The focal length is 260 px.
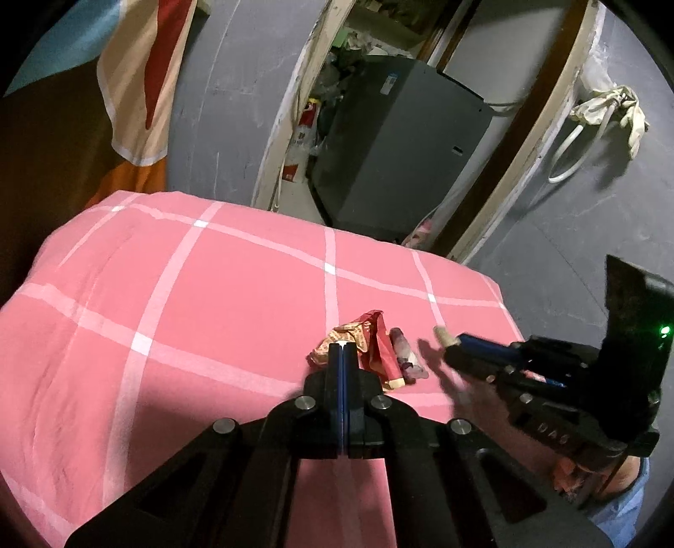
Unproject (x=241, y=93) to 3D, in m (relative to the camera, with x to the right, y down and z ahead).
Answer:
(-0.186, -0.365, 0.370)

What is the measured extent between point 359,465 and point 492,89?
1467mm

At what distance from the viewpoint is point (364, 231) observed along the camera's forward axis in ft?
3.876

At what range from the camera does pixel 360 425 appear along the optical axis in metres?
0.072

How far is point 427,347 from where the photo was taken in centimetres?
19.2

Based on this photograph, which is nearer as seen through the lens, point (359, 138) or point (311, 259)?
point (311, 259)

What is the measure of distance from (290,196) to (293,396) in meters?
1.291

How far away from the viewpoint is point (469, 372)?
152mm

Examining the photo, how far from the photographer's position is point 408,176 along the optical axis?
99.4 cm

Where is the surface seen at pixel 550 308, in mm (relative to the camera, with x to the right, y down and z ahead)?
(690, 79, 628)

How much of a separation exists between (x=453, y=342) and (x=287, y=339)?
0.117m

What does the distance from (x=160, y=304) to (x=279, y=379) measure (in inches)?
2.97

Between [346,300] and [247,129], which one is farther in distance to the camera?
[247,129]

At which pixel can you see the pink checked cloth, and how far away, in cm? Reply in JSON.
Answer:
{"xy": [211, 295], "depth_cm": 13.4}

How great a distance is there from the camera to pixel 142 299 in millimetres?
107

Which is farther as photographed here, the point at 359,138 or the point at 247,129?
the point at 359,138

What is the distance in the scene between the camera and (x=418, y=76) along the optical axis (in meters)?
0.660

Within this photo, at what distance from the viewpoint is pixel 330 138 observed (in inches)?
47.34
